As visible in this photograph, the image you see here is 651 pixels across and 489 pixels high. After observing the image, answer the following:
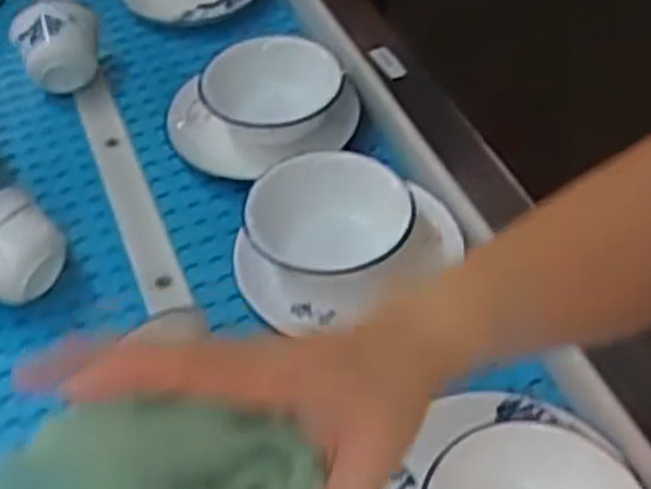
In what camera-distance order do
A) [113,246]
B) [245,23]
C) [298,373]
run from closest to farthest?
[298,373] → [113,246] → [245,23]

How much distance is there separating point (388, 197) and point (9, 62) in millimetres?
416

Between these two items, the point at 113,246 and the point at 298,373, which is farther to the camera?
the point at 113,246

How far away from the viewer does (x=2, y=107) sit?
76.3 centimetres

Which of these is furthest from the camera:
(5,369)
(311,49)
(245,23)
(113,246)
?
(245,23)

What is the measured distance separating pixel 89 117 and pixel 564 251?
1.532ft

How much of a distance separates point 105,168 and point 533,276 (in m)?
0.407

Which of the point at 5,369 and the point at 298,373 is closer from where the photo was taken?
the point at 298,373

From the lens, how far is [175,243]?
64.9 centimetres

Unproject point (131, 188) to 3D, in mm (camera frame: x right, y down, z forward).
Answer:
(-153, -44, 686)

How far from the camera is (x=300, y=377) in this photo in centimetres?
31.6

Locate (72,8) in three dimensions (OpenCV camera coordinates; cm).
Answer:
(-21.6, -20.2, 73.6)

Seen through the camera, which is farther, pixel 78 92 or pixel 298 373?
pixel 78 92

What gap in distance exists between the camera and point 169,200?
2.213 ft

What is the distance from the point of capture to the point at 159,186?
0.687 m

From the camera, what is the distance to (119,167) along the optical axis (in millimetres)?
703

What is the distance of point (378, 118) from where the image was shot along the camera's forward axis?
701mm

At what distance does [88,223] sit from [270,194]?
154 mm

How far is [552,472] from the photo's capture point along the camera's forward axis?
1.546 ft

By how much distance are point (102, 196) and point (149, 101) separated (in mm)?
117

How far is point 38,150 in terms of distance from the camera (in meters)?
0.725

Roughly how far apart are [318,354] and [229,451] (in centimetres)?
4.9

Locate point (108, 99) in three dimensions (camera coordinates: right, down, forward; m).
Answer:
(-0.191, -0.128, 0.760)
